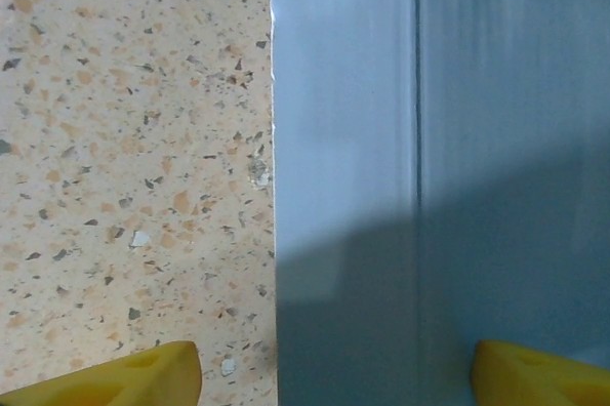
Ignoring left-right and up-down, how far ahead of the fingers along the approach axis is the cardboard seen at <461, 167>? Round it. The along-axis distance from the fingertips to the cardboard seen at <461, 167> works out to 3 cm.
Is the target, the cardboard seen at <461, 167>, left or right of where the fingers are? In this image, the cardboard seen at <461, 167> sits on the gripper's right.
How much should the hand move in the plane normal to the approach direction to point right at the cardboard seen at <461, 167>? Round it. The alignment correction needed for the cardboard seen at <461, 167> in the gripper's own frame is 3 cm to the right and 4 cm up.
